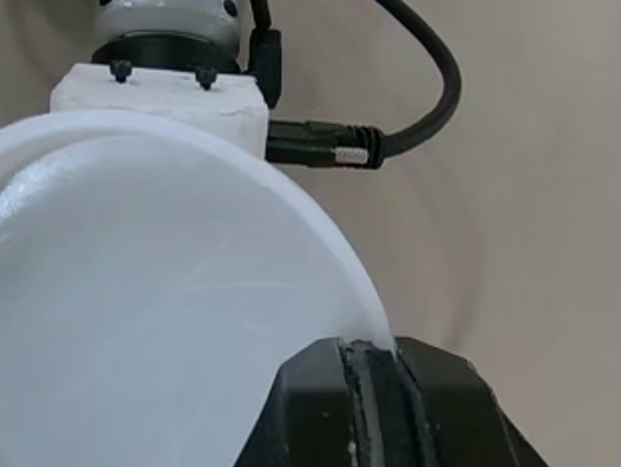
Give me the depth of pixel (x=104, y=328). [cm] About 11.3 centimeters
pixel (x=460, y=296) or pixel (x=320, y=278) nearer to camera Pixel (x=320, y=278)
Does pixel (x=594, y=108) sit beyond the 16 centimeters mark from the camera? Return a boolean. True
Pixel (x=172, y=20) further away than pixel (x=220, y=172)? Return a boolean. True
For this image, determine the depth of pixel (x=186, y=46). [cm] About 22.9 centimeters
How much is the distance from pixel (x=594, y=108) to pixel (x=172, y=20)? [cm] About 17.5 centimeters
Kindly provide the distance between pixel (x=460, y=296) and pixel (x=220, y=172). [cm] About 18.9 centimeters
